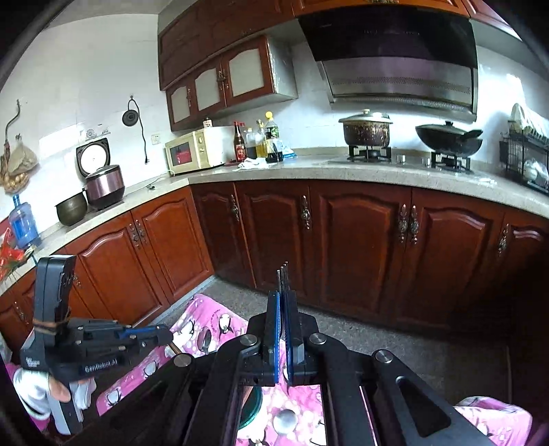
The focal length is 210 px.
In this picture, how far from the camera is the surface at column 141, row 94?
112.1 cm.

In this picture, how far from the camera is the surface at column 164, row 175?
151.3 cm.

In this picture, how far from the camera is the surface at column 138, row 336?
16.8 cm.

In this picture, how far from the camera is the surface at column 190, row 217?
125.7 cm.

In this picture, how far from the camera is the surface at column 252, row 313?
120.5 cm.

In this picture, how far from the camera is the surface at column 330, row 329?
103.5 cm.

